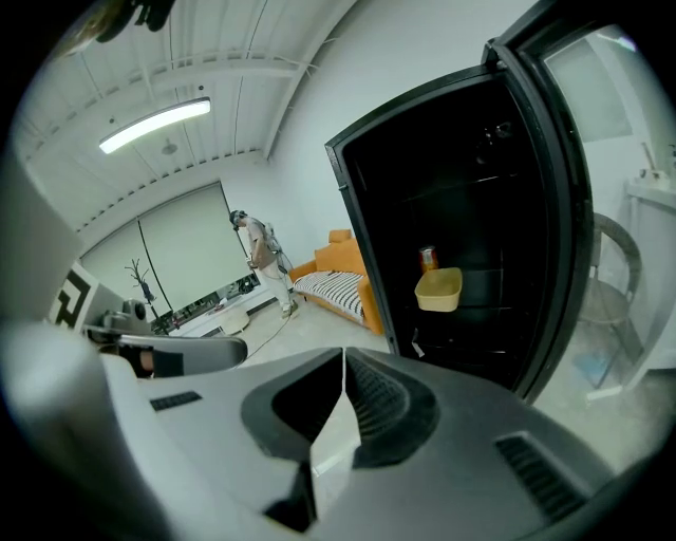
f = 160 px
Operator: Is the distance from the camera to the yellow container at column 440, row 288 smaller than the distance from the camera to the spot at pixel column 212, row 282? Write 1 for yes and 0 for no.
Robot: 1
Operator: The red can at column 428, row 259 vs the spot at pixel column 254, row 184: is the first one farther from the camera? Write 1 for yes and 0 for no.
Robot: 0
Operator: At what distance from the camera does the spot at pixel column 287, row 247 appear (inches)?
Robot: 111.5
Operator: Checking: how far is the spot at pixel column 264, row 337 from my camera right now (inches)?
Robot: 66.0
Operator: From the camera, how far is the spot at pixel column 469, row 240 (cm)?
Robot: 40.9
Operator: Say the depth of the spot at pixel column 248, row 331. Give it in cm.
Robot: 194.6
